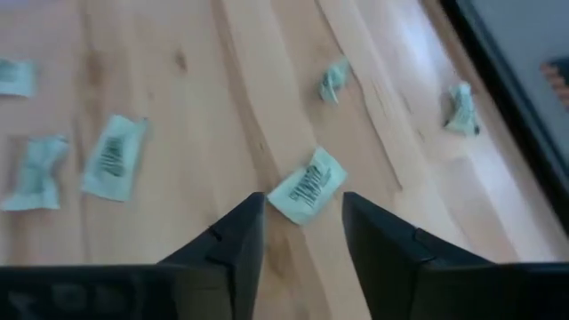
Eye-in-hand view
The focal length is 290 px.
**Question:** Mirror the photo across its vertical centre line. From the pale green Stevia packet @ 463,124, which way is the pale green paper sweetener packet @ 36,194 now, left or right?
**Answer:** Right

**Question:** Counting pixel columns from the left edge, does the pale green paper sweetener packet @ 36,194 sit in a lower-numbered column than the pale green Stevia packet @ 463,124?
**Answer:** Yes

